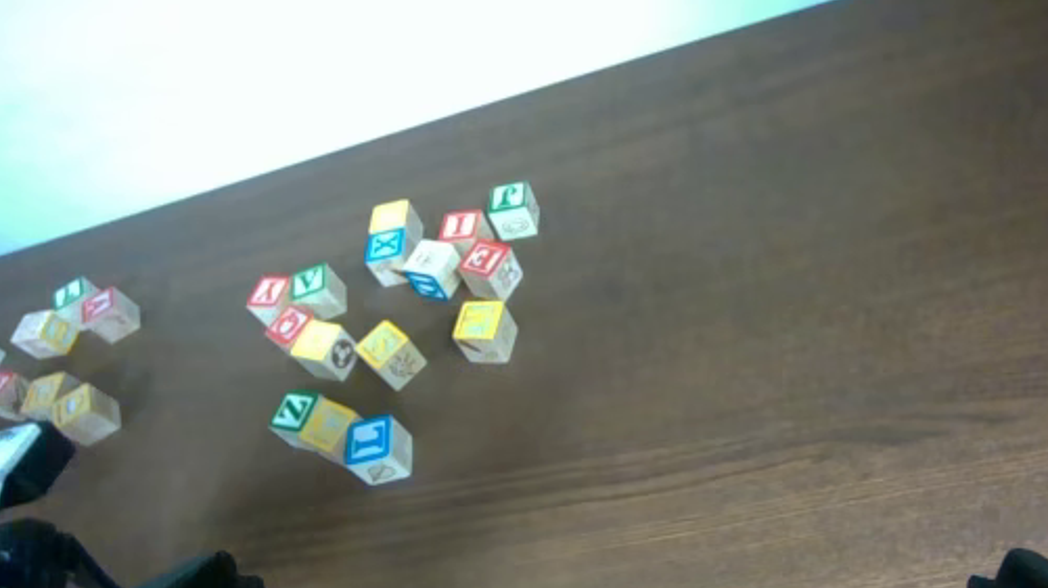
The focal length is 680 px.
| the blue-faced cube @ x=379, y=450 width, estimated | 3.9 centimetres |
